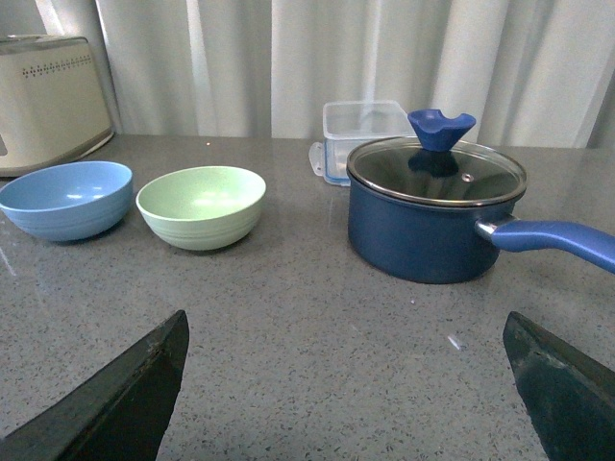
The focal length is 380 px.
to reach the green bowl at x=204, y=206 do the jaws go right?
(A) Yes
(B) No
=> (B)
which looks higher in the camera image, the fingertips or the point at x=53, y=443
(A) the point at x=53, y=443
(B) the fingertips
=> (B)
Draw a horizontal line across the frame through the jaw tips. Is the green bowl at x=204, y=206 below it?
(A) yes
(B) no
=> (B)
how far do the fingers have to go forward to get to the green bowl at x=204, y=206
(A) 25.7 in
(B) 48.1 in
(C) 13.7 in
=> (C)
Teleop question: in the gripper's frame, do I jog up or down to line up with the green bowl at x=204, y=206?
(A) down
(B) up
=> (A)
